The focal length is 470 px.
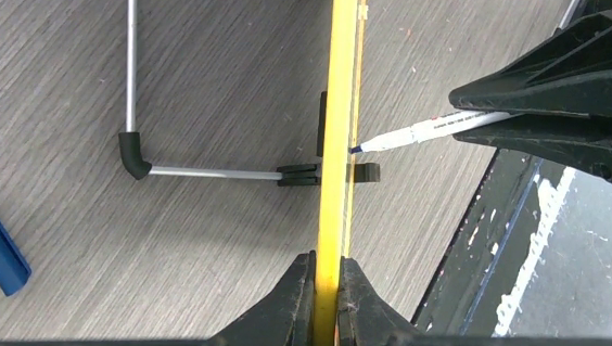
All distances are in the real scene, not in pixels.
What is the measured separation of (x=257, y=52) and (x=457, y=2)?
20.5cm

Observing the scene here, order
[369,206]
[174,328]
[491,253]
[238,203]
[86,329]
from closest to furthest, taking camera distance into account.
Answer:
[86,329]
[174,328]
[238,203]
[369,206]
[491,253]

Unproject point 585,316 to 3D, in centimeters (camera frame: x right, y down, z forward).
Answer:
(34.9, 17.8, 55.1)

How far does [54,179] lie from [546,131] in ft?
0.791

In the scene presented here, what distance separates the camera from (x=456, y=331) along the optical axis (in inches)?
16.39

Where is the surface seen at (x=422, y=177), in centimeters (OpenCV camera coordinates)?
(9.9, 0.4, 39.2)

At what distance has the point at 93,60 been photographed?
0.836 ft

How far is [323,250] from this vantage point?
0.377 feet

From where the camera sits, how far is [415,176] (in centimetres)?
38.6

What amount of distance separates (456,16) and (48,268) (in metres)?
0.362

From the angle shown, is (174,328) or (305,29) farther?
(305,29)

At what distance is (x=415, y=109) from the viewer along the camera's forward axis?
38.5cm

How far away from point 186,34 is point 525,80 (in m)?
0.187

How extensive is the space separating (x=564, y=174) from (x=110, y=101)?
0.471m

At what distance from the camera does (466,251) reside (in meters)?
0.424

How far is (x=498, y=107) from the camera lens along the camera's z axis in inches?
8.64

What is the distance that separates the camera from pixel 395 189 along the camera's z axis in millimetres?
375

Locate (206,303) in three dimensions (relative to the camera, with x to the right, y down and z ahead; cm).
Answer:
(-6.1, 8.1, 28.8)

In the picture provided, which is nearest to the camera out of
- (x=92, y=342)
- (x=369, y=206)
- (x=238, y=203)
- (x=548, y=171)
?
(x=92, y=342)

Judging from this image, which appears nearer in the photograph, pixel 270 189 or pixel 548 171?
pixel 270 189

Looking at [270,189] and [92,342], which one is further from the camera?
[270,189]

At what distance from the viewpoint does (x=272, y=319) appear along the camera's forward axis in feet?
0.298

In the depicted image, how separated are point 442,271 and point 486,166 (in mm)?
112
